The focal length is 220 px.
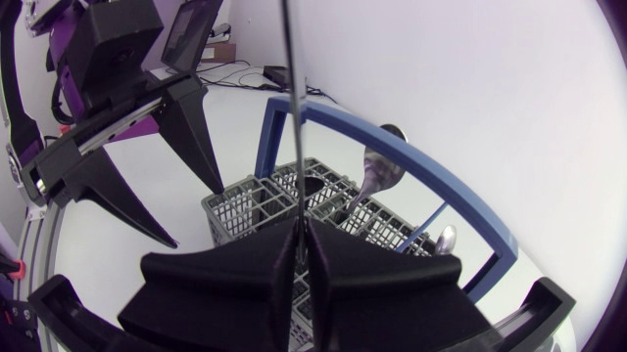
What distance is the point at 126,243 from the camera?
0.754ft

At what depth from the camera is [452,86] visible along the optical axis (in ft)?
1.593

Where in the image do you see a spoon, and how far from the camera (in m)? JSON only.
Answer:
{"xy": [377, 171], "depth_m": 0.171}

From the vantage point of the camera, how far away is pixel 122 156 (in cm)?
37.7

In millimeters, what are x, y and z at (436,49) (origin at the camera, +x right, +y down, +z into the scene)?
(376, -330, 491)

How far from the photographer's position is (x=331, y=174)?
25.2cm

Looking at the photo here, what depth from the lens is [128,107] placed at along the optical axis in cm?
10.9

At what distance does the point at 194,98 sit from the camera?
0.471 ft

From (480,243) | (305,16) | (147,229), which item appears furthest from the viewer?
(305,16)

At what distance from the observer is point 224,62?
6.236ft

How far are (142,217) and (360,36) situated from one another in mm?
851

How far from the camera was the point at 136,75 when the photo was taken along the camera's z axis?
4.13 inches

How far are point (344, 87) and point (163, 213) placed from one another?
2.527ft

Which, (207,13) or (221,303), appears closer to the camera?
(221,303)

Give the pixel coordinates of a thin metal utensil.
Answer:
[298, 111]

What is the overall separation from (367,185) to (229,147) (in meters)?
0.377

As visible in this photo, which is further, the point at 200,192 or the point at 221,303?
the point at 200,192

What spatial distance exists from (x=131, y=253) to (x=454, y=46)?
816 mm

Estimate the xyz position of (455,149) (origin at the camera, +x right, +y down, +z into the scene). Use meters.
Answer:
(0.420, -0.044, 0.520)
